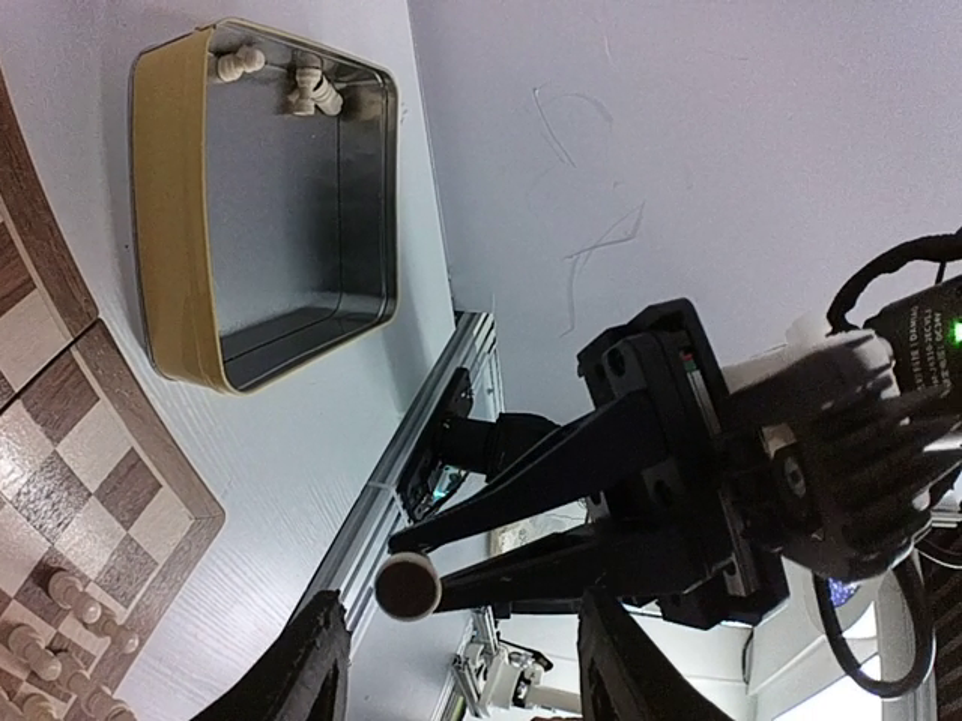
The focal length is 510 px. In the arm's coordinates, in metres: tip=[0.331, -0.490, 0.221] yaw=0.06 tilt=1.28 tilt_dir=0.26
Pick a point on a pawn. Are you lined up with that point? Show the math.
Pawn: at (65, 589)
Where the gripper would land, going straight down: (21, 454)
Gap right in the image ≈ -0.005 m (measured in the arm's xy plane; from this camera angle, the point appears right of the landing spot)
Gap up in the image ≈ -0.060 m
Image right, in the arm's axes = (cos(yaw), sin(yaw)) = (cos(0.06), sin(0.06)) = (0.998, 0.060)
Image up, in the arm's axes = (-sin(yaw), cos(yaw)) = (-0.060, 0.998)
Move = gap right * image right + gap up * image up = -0.005 * (0.998, 0.060) + (-0.060) * (-0.060, 0.998) = (-0.001, -0.060) m
Goal = tip + move = (0.331, -0.490) + (-0.001, -0.060) = (0.330, -0.550) m
Length of the move = sqrt((-0.001)^2 + (-0.060)^2) = 0.060 m
Lined up (within 0.02 m)? 0.060 >= 0.02, so no
